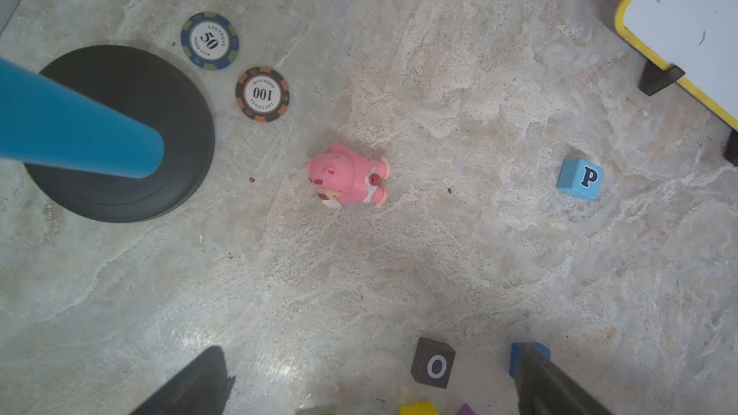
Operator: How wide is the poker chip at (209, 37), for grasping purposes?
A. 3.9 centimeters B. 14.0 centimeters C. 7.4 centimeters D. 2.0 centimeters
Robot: A. 3.9 centimeters
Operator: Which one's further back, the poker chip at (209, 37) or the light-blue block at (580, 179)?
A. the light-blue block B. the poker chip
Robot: A. the light-blue block
